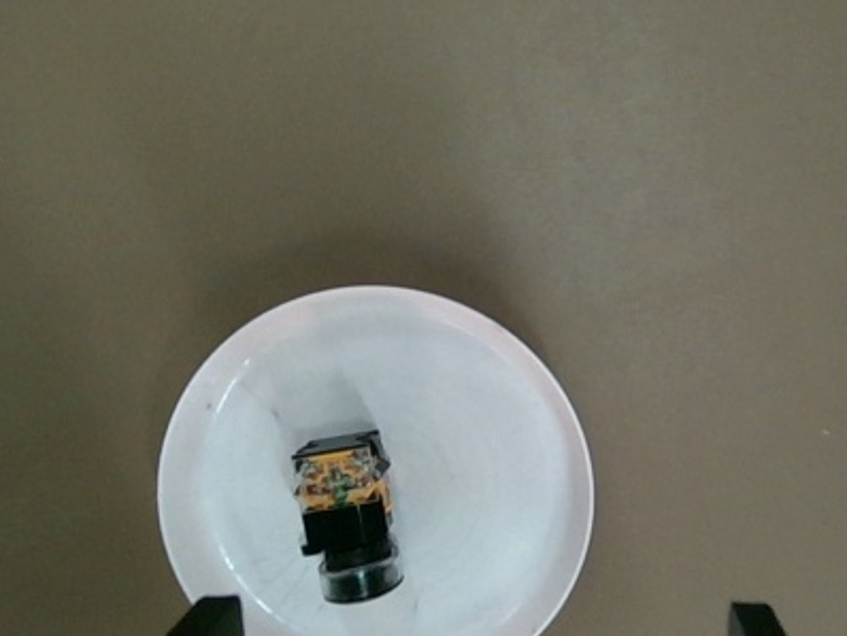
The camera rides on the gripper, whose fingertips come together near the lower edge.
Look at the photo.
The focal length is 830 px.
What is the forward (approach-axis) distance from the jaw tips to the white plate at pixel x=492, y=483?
19.7 cm

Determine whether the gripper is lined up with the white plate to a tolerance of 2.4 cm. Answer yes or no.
no

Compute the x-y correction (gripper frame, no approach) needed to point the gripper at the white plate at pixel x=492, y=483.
left 1.2 cm and down 3.4 cm

